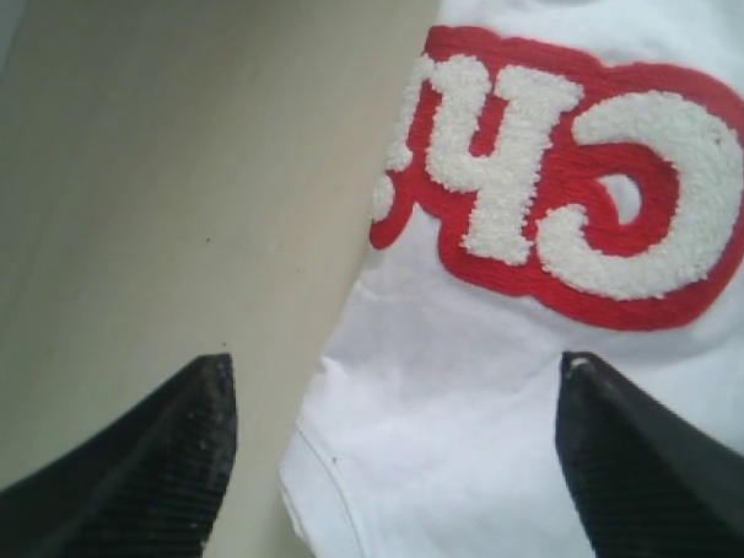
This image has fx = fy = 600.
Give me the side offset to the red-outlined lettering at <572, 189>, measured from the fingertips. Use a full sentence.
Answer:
The sideways correction needed to align the end effector with the red-outlined lettering at <572, 189> is 6.5 cm right.
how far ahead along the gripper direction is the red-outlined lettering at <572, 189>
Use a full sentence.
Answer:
In the gripper's forward direction, the gap from the tips to the red-outlined lettering at <572, 189> measures 11.3 cm.
